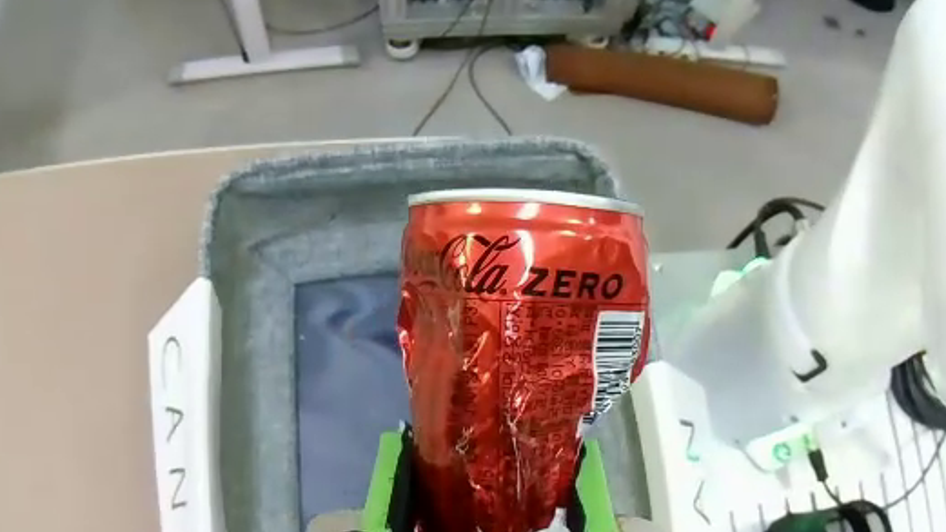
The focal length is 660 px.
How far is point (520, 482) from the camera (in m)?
0.12
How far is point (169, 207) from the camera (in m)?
0.45
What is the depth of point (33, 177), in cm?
46.3
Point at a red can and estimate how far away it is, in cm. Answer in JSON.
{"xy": [523, 282], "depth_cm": 11.5}
